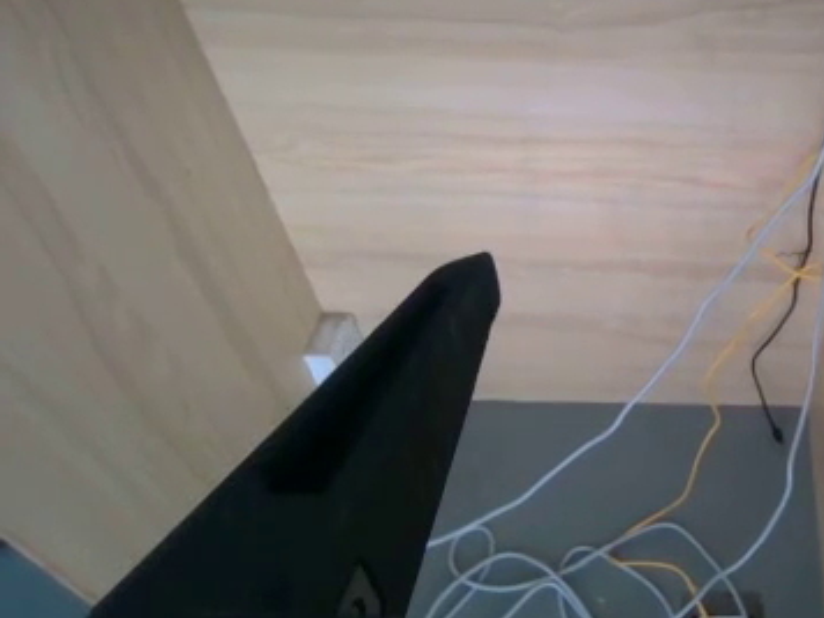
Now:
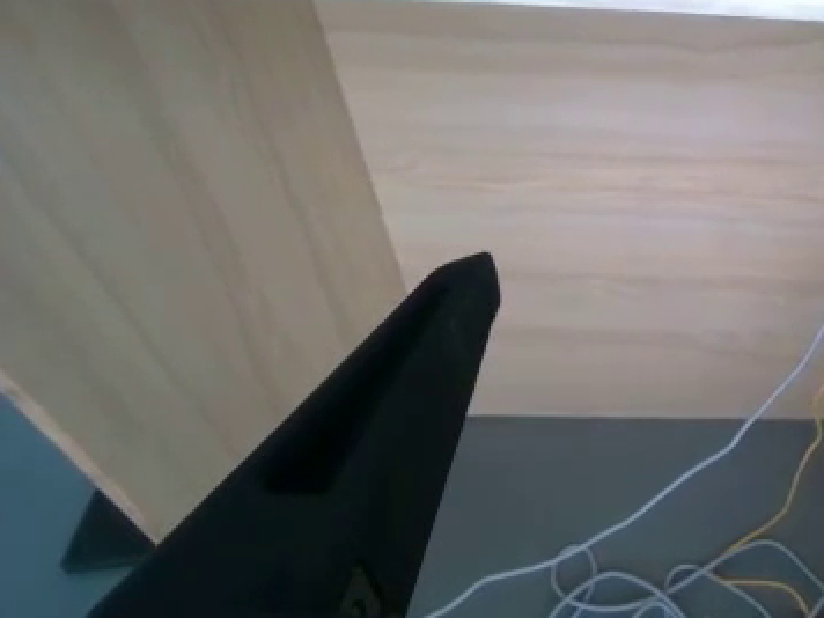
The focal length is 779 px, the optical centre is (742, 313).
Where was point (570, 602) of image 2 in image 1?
[464, 582]
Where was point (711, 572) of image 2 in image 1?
[607, 554]
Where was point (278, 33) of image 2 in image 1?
[121, 9]
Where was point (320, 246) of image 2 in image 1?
[182, 222]
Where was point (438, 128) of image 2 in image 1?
[311, 107]
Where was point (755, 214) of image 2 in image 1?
[638, 195]
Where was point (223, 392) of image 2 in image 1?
[46, 360]
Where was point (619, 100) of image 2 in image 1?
[485, 79]
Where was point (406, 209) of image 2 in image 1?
[291, 189]
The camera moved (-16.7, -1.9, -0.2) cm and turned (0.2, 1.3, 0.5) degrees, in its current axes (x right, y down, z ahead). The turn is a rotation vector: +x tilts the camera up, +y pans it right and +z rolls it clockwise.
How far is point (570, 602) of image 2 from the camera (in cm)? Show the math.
Same point in image 1: (464, 582)
Lens distortion: small
Without the rotation = (464, 582) rotated by (-0.2, -1.3, -0.5) degrees = (446, 590)
Parallax in x = 446 − 570 = -124 px
Pixels from centre = 446 − 742 = -296 px
Depth = (focal length × move right − pixels from centre × move ahead) ÷ parallax = (779 × (-16.7) − (-296) × (-0.2)) ÷ (-124) = (-13009.3 − 59.2) ÷ (-124) = -13068.5 ÷ (-124) = 105.4 cm
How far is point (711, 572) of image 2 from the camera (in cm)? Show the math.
Same point in image 1: (607, 554)
Lens distortion: small
Without the rotation = (607, 554) rotated by (-0.2, -1.3, -0.5) degrees = (591, 559)
Parallax in x = 591 − 711 = -120 px
Pixels from centre = 591 − 742 = -151 px
Depth = (focal length × move right − pixels from centre × move ahead) ÷ parallax = (779 × (-16.7) − (-151) × (-0.2)) ÷ (-120) = (-13009.3 − 30.2) ÷ (-120) = -13039.5 ÷ (-120) = 108.7 cm
